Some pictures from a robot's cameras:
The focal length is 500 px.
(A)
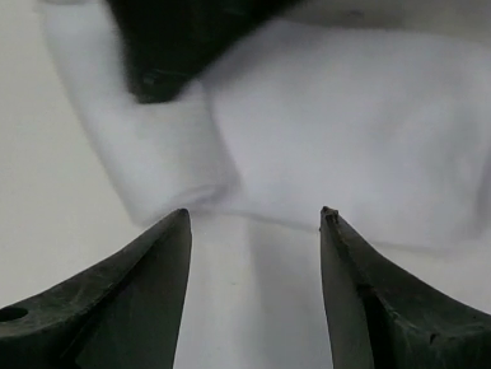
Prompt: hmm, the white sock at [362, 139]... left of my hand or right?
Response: Right.

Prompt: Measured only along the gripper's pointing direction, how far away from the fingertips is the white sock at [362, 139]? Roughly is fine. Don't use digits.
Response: Five centimetres.

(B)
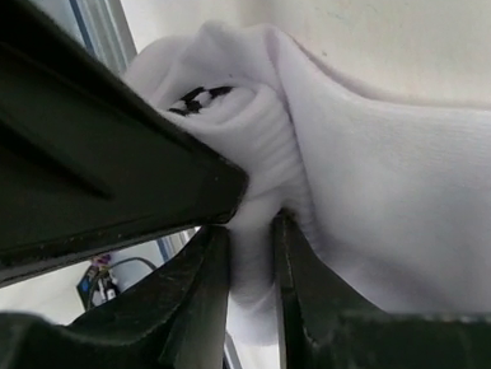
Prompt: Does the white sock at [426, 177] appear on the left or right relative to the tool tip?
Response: Right.

